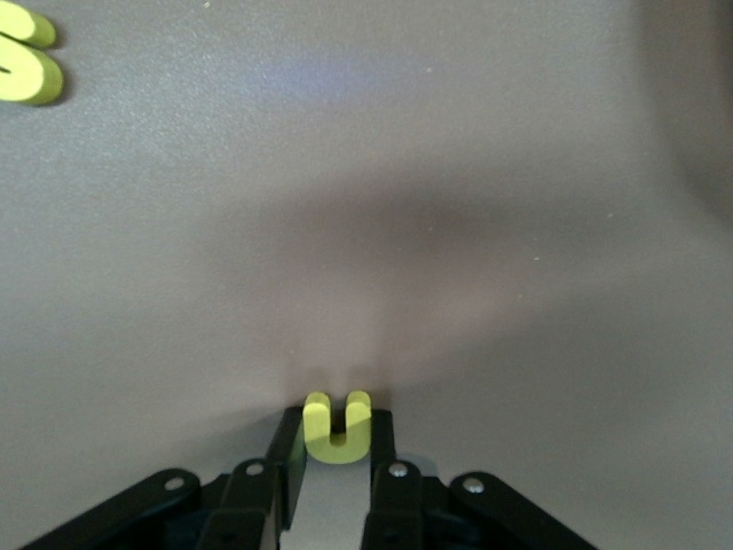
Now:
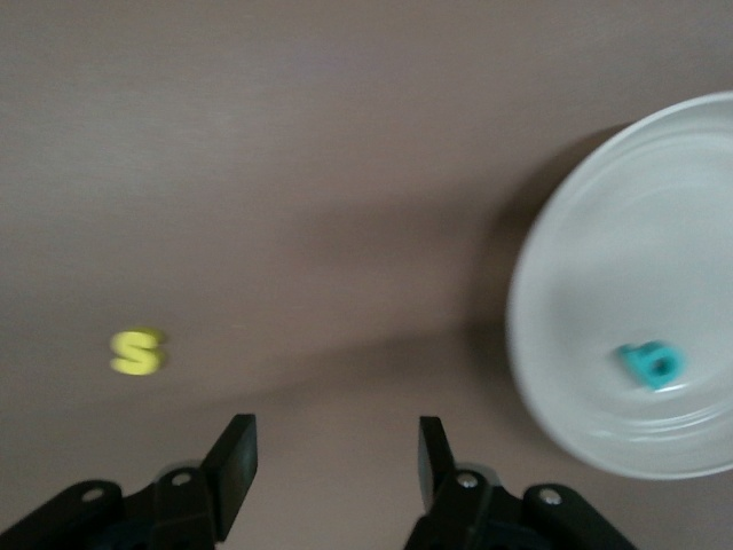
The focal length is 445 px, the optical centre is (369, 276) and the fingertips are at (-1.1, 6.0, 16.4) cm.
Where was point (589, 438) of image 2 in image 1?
out of view
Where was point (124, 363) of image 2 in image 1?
out of view
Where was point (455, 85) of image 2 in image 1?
out of view
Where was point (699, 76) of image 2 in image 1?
out of view
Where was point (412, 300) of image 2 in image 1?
out of view
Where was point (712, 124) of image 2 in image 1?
out of view
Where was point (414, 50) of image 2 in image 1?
out of view
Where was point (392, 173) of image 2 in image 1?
out of view
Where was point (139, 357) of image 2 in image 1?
[12, 60]
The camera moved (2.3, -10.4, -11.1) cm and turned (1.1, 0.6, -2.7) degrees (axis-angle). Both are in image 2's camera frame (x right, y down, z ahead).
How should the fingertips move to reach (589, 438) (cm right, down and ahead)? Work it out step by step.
Same point in image 1: out of view, so can't triangulate
Depth ≈ 24.6 cm
Right of the camera = (x − centre x) × depth ÷ focal length = (589 − 369) × 24.6 ÷ 445 = 12.2 cm
Down from the camera = (y − centre y) × depth ÷ focal length = (438 − 276) × 24.6 ÷ 445 = 9.0 cm
Offset = (right, down, depth) − fingertips = (12.2, 9.0, 24.6) − (-1.1, 6.0, 16.4) = (13.3, 3.0, 8.2) cm
Is that point where the fingertips would close? no
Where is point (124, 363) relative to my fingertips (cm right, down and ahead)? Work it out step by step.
Same point in image 1: out of view, so can't triangulate
Depth ≈ 23.1 cm
Right of the camera ≈ -12.9 cm
Down from the camera ≈ 4.6 cm
Offset = (right, down, depth) − fingertips = (-12.9, 4.6, 23.1) − (-1.1, 6.0, 16.4) = (-11.8, -1.4, 6.7) cm
Is that point where the fingertips would close? no
